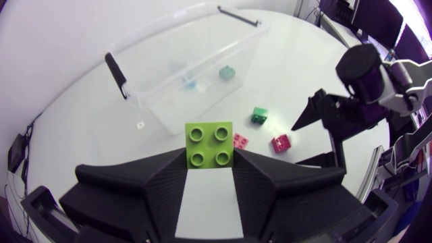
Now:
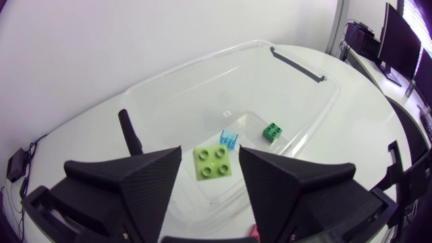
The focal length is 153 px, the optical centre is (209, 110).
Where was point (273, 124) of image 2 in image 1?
[227, 66]
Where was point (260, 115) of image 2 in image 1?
[216, 61]
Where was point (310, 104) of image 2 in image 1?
[252, 45]
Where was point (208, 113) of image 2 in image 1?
[172, 59]
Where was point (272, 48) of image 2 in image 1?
[219, 6]
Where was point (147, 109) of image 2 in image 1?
[126, 55]
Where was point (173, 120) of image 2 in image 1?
[145, 64]
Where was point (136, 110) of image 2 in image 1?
[120, 56]
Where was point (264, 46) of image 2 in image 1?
[213, 7]
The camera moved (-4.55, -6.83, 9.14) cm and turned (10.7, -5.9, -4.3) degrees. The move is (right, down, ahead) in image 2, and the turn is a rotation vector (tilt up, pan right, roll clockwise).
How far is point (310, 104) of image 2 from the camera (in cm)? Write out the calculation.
Same point in image 1: (252, 45)
Lens distortion: too large to triangulate
Estimated depth ≈ 24.0 cm
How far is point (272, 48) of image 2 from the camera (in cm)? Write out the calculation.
Same point in image 1: (219, 6)
Lens distortion: too large to triangulate
Estimated depth ≈ 26.1 cm
